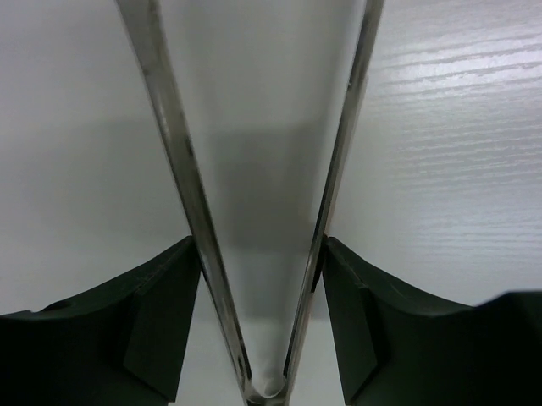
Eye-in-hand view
**Compute the depth of point [349, 167] in camera coordinates. In inches, please. Digits only.**
5

**Compute the depth of point [223, 140] in camera coordinates. In inches, please. Digits only.**
5

**Compute the depth of point [354, 368] in camera coordinates. In inches, please. Digits only.**
4

**Compute the depth of point [69, 33] in camera coordinates. In inches, please. Digits only.**
5

